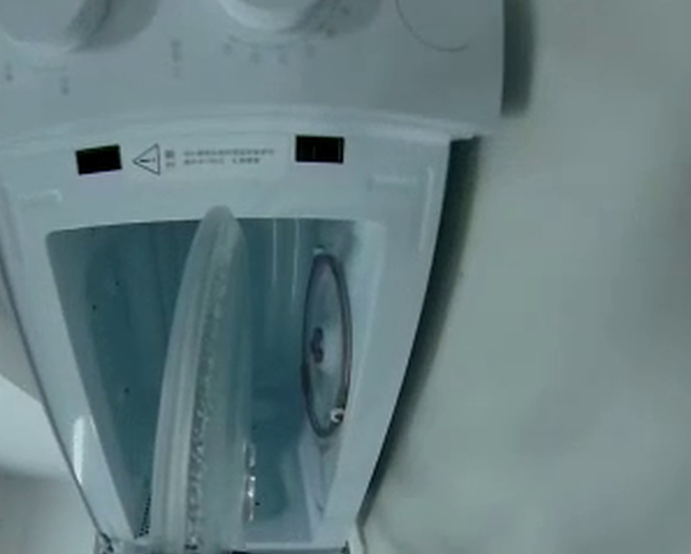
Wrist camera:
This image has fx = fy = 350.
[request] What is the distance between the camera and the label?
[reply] About 15.6 cm.
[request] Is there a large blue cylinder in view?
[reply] No.
